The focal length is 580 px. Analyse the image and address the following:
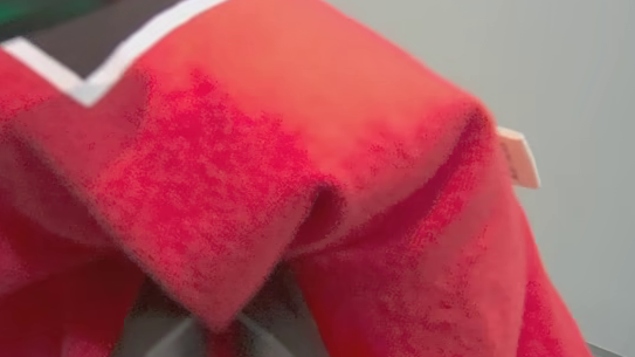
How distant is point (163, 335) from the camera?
0.076m

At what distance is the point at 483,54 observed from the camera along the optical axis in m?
0.593

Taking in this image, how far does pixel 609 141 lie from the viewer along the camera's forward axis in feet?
1.942

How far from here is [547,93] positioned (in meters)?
0.590

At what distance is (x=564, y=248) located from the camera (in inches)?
25.88

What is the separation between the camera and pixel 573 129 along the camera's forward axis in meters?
0.598

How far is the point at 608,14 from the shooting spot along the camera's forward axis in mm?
544

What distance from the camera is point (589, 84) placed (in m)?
0.575
